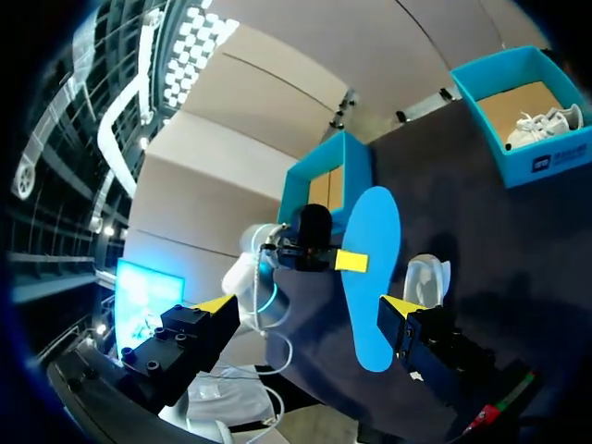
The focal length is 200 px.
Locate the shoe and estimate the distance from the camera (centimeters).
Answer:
(426, 277), 36.7 centimeters

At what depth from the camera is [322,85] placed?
200.8 centimetres

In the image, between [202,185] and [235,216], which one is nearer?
[202,185]

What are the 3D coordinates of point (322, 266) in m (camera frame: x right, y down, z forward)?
(0.021, 0.060, 0.292)

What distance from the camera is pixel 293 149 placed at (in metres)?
2.359

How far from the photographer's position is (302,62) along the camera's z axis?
1.720 metres

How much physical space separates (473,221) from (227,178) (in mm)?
1712

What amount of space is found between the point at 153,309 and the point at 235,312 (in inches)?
67.31

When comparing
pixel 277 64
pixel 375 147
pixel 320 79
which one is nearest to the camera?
pixel 375 147

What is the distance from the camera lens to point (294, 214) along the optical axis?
0.330 meters

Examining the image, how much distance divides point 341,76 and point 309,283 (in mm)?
1458

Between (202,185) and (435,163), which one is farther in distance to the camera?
(202,185)

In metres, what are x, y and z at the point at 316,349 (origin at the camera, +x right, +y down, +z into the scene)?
(0.029, 0.437, 0.603)

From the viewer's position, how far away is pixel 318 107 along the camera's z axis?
7.114ft

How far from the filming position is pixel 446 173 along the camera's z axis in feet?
1.341

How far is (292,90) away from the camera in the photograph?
1910 millimetres

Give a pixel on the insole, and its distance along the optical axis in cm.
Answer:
(370, 277), 22.4 cm

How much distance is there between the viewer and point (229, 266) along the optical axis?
186.5 centimetres

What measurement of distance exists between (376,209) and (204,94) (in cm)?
225.1

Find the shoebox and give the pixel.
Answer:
(533, 140)
